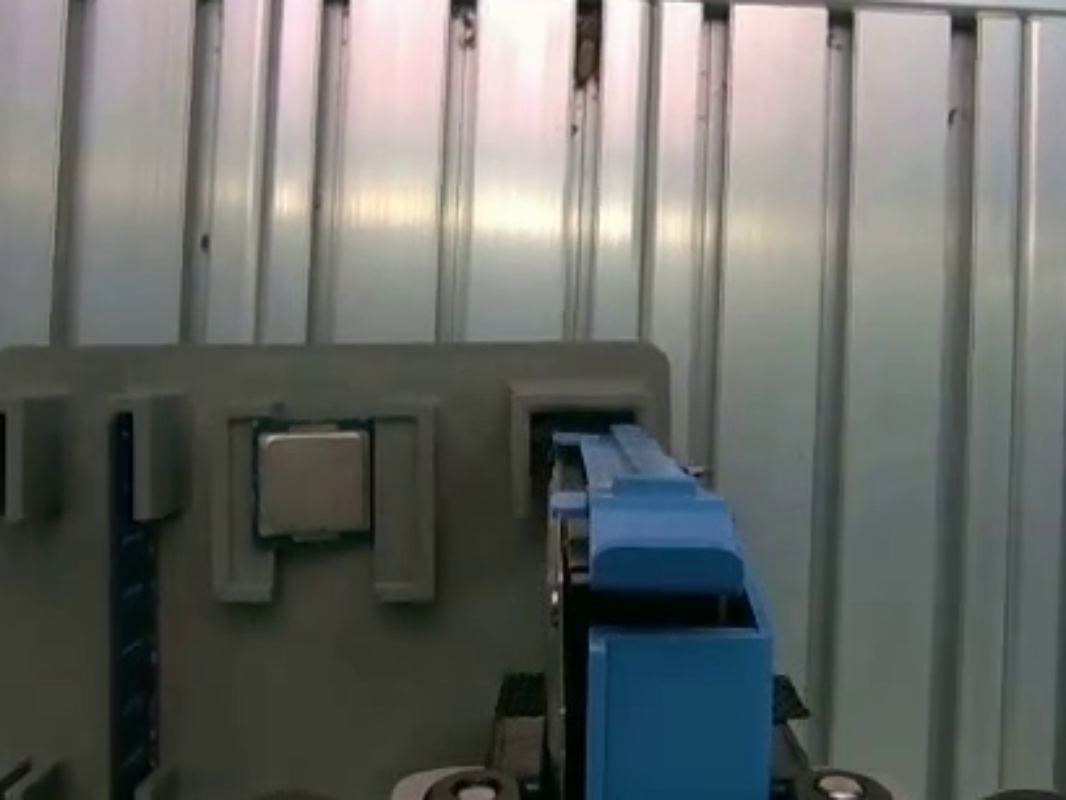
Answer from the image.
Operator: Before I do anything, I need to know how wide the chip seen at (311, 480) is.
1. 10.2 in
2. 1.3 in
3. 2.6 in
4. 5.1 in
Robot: 2.
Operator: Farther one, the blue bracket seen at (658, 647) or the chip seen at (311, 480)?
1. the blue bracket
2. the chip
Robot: 2.
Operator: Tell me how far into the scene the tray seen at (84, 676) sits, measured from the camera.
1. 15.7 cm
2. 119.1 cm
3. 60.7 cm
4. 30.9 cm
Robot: 4.
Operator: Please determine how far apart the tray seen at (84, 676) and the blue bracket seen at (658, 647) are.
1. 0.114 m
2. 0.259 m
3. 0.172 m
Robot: 2.
